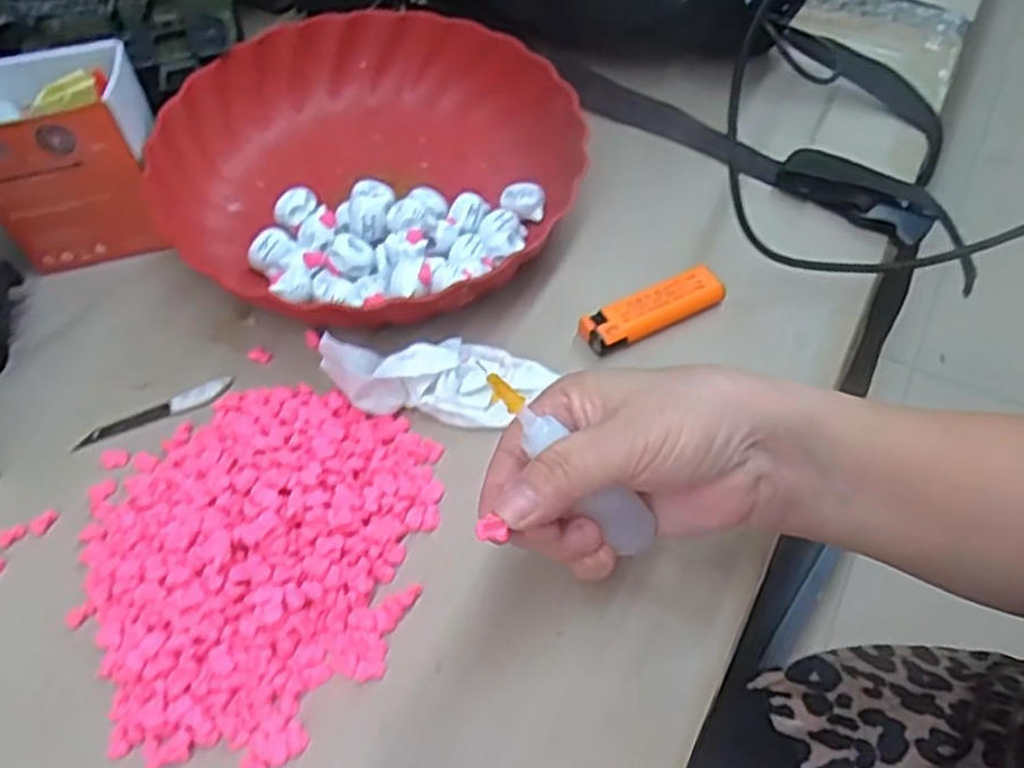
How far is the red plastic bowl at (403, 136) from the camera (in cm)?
47.3
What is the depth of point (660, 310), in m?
0.412
